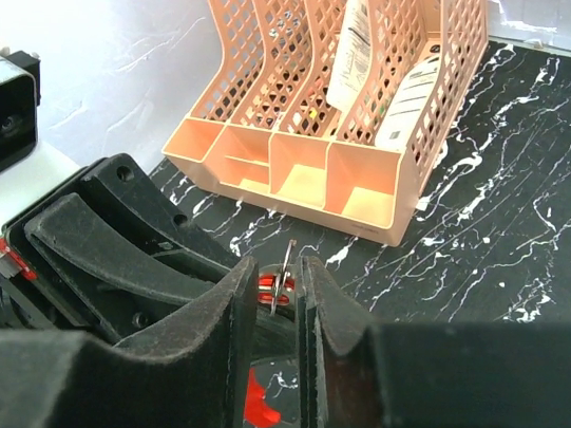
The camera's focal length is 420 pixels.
From the camera's point of view, is point <231, 190> or point <460, 147> farther away? Point <231, 190>
How far does point <173, 31> lie from the point of view of this shot in mm? Approximately 657 mm
Which of point <111, 12> and point <388, 186> is at the front, depth-wise? Point <388, 186>
